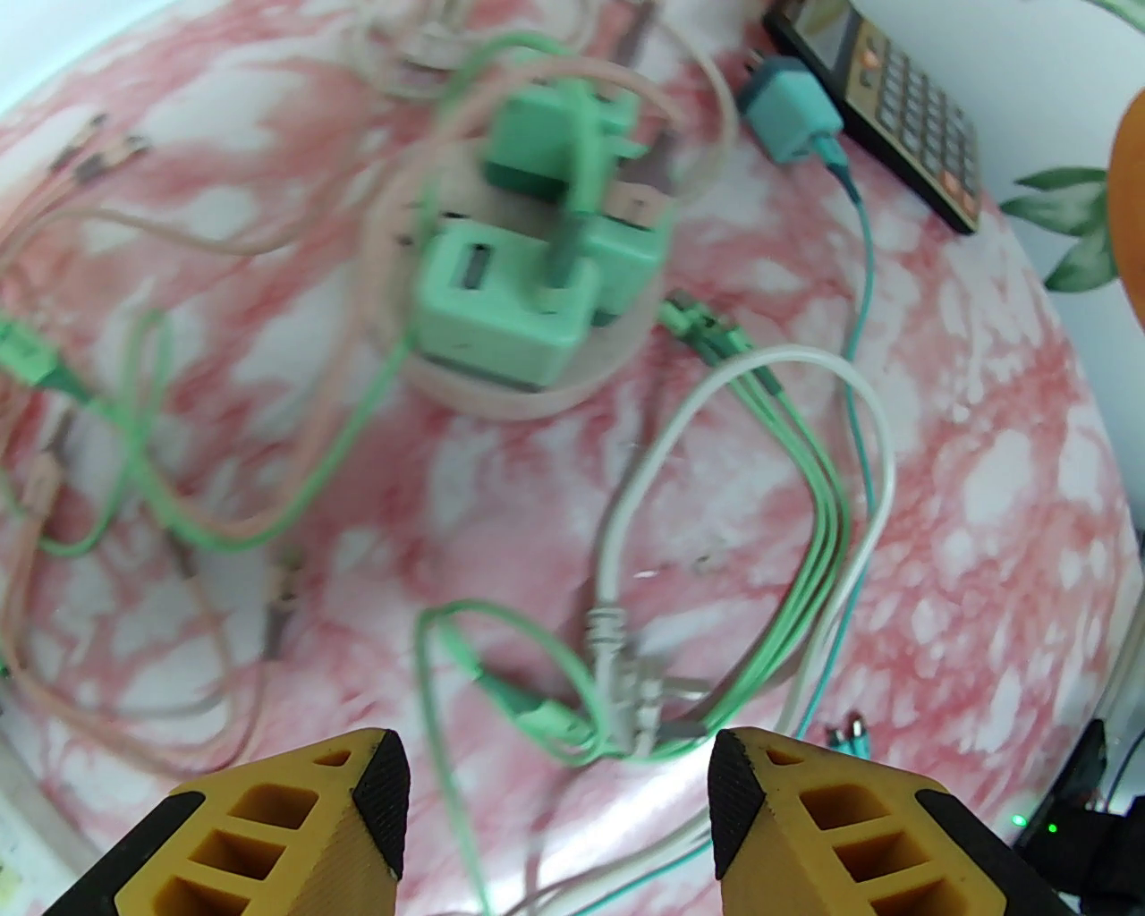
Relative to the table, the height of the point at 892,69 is 25 mm.
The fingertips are 100 mm off the table.
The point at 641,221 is 79 mm above the table.
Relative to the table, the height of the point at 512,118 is 65 mm.
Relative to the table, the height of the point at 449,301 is 74 mm.
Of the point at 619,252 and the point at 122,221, the point at 122,221 is lower.
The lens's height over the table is 198 mm.
